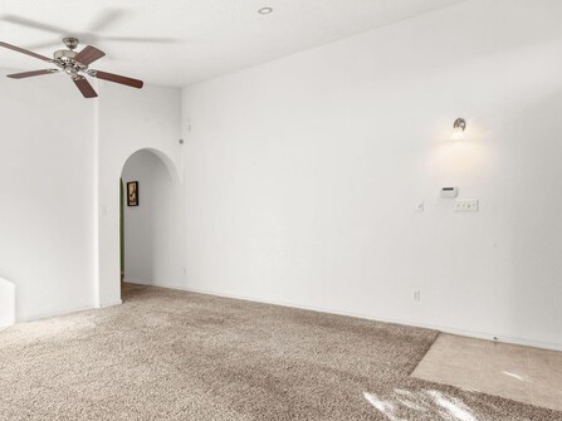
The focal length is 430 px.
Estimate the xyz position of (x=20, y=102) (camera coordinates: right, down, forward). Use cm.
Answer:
(-298, -123, 489)

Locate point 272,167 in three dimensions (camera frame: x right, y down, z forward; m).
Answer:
(-0.12, -0.55, 5.59)

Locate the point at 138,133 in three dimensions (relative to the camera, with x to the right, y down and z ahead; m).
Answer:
(-1.97, -1.06, 5.96)

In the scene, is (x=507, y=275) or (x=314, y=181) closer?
(x=507, y=275)

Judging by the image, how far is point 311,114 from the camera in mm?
5234

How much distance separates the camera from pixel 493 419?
8.16 feet

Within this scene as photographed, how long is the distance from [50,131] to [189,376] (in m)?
3.60

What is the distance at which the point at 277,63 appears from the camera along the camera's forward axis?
555 centimetres

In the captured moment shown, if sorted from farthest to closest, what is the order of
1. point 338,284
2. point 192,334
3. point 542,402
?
point 338,284 > point 192,334 > point 542,402

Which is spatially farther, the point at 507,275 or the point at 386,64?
the point at 386,64

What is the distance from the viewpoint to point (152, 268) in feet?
23.1

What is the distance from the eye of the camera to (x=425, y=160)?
4387 mm

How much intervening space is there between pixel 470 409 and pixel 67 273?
464 centimetres

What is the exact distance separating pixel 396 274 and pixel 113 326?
121 inches

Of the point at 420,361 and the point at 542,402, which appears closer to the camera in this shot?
the point at 542,402

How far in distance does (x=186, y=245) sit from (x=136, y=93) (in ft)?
7.53

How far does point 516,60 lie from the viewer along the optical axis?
3.91 m

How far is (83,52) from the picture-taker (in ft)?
12.2

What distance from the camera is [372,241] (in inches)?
186

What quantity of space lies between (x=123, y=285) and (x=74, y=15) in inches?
176

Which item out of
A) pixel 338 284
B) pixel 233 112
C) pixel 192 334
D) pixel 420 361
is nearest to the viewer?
pixel 420 361

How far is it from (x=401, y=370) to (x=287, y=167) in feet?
9.58

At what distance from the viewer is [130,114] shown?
5.85m
